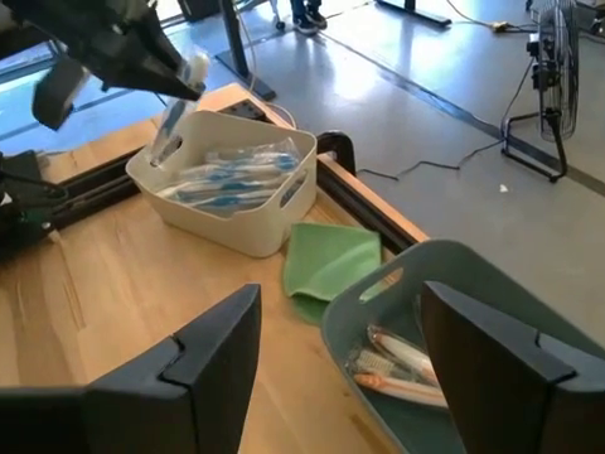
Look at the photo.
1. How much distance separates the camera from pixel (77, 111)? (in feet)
about 8.4 feet
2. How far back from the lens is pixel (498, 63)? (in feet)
about 7.6 feet
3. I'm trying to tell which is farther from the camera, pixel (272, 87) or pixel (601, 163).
pixel (272, 87)
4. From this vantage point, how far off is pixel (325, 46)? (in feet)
about 9.1 feet
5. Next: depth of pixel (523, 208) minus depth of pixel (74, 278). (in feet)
about 3.6 feet
